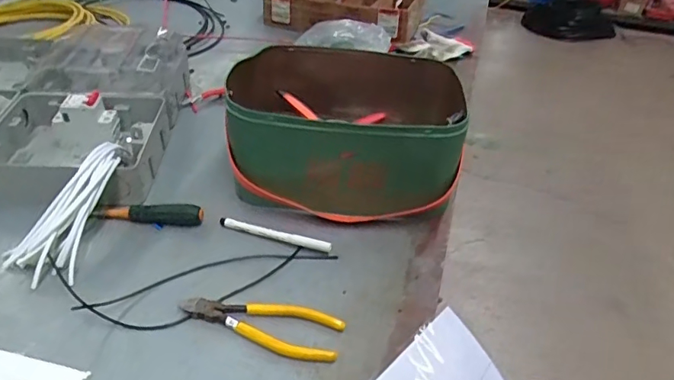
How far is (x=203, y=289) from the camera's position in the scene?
0.522m

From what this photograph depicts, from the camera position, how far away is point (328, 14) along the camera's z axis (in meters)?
1.045

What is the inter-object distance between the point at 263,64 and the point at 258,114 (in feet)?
0.602

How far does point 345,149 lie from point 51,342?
1.161 ft

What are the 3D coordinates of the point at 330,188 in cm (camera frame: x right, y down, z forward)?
(-0.8, -0.2, 61.8)

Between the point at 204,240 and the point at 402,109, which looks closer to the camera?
the point at 204,240

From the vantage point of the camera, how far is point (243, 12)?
1184 mm

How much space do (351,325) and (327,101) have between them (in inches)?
16.11

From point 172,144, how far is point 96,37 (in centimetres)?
22.5

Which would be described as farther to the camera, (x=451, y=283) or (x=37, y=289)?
(x=451, y=283)

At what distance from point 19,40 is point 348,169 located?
62.0cm

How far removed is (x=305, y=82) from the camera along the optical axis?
30.69 inches

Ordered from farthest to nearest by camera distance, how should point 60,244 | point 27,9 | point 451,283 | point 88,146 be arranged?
point 451,283 → point 27,9 → point 88,146 → point 60,244

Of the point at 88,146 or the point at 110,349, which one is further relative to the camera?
the point at 88,146

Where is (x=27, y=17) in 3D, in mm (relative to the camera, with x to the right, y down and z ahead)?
(-635, -352, 1016)

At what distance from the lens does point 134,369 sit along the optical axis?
454mm

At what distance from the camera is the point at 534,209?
1723mm

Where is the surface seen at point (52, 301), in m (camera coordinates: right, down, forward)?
(-0.288, 0.112, 0.502)

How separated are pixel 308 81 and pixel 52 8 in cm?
61.1

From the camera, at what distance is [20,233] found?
564 mm

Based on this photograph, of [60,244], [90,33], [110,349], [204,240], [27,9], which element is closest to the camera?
[110,349]

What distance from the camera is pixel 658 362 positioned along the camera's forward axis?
1.272 meters

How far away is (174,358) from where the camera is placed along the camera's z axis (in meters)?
0.464
